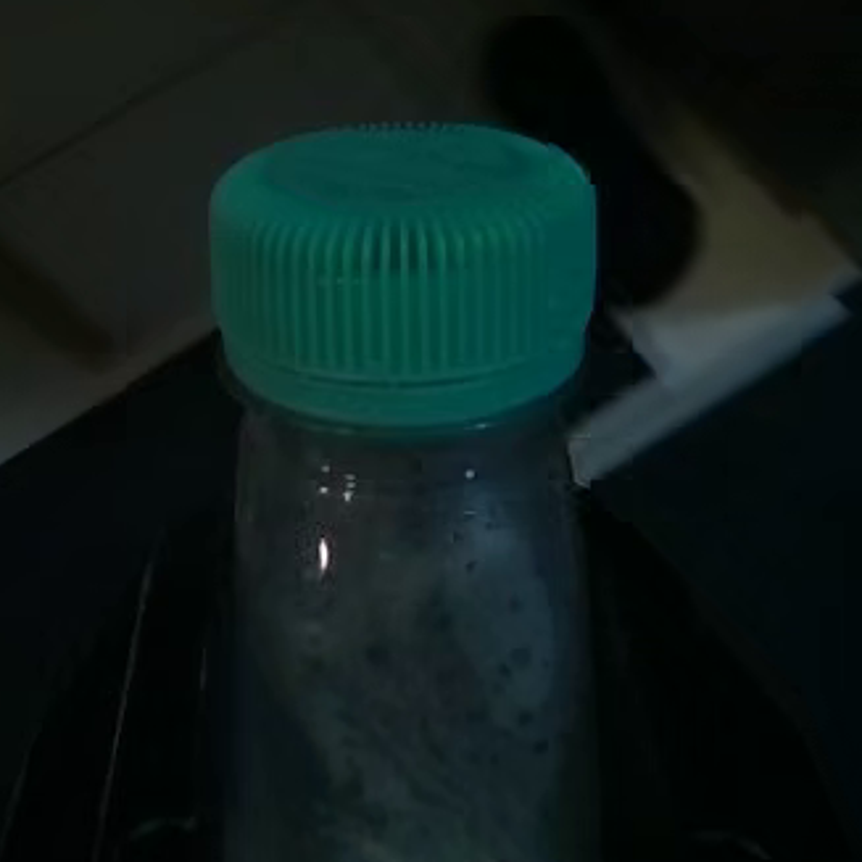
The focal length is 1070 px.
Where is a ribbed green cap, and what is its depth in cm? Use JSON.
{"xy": [407, 270], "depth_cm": 7.0}
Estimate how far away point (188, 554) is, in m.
0.089
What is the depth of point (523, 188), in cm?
7.6
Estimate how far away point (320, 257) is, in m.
0.071
